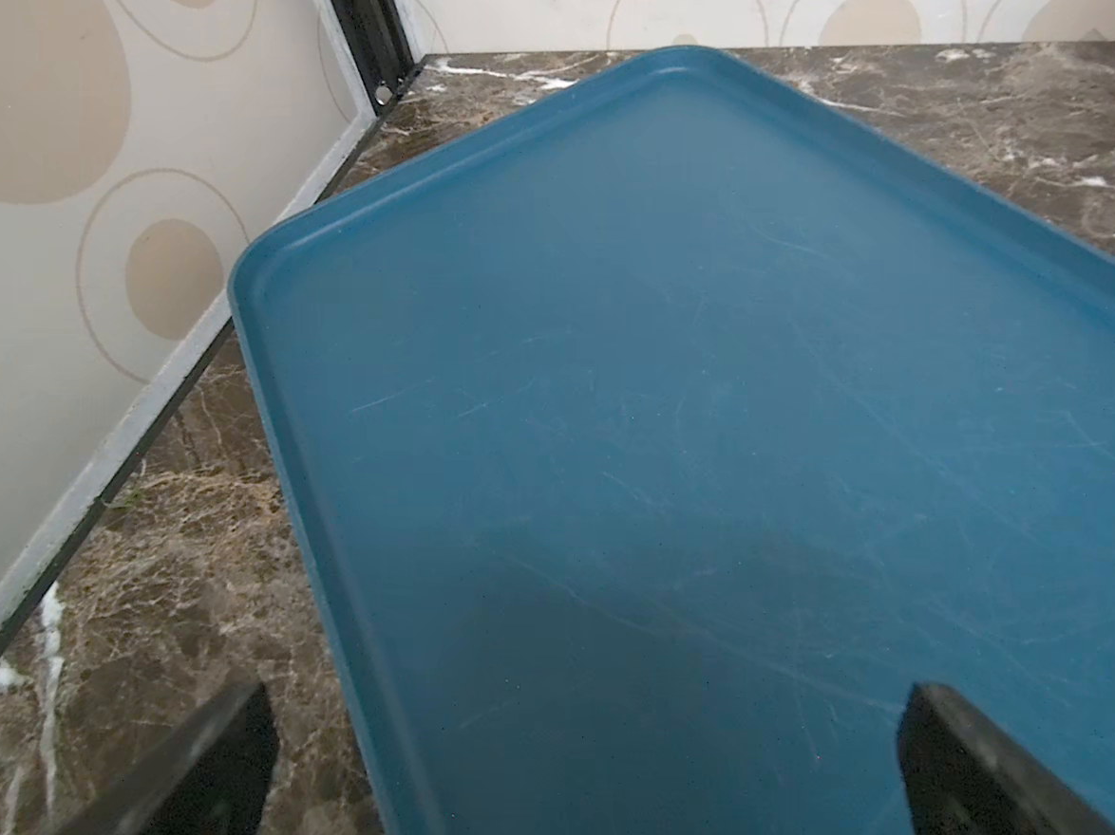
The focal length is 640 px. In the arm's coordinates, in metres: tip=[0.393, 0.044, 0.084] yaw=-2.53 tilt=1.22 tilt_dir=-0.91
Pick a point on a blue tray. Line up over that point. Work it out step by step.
Blue tray: pixel (738, 437)
Spot straight below the gripper: (628, 813)
Gap right in the picture ≈ 0.040 m
Gap up in the picture ≈ 0.093 m
Picture right, in the arm's axes = (cos(yaw), sin(yaw)) = (cos(-2.53), sin(-2.53)) = (-0.819, -0.574)
Picture up, in the arm's axes = (-sin(yaw), cos(yaw)) = (0.574, -0.819)
Move = gap right × picture right + gap up × picture up = 0.040 × (-0.819, -0.574) + 0.093 × (0.574, -0.819) = (0.021, -0.099) m
Target = tip + move = (0.393, 0.044) + (0.021, -0.099) = (0.414, -0.055) m
Distance to move = √(0.021² + (-0.099)²) = 0.101 m
Lined up before moving (within 0.02 m)? 0.101 ≥ 0.02, so no
